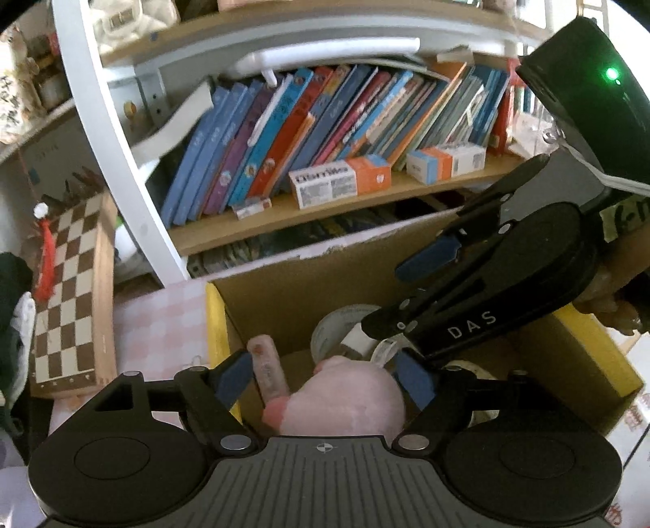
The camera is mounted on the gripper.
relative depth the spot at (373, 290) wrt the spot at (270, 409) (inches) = 4.4
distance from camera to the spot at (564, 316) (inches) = 6.5
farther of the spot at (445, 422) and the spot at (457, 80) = spot at (457, 80)
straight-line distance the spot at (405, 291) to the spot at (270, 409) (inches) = 6.9
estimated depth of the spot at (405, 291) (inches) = 11.1
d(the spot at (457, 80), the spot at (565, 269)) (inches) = 19.1
